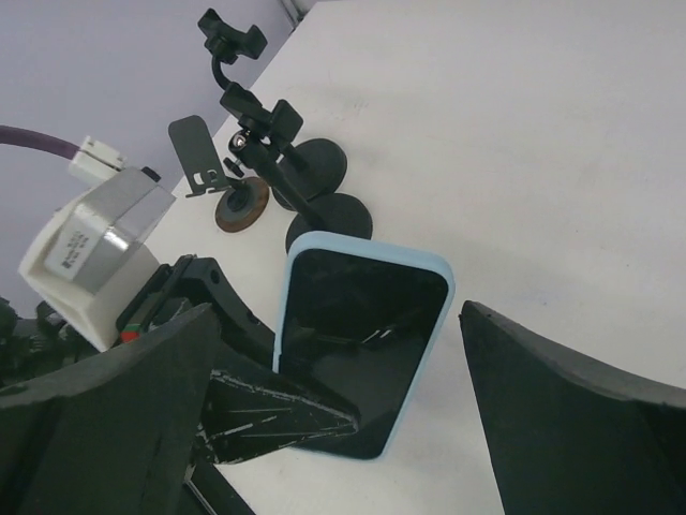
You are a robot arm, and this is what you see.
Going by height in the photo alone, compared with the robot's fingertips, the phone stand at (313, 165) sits higher.
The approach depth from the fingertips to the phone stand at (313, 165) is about 15 in.
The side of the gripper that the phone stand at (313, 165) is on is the left.
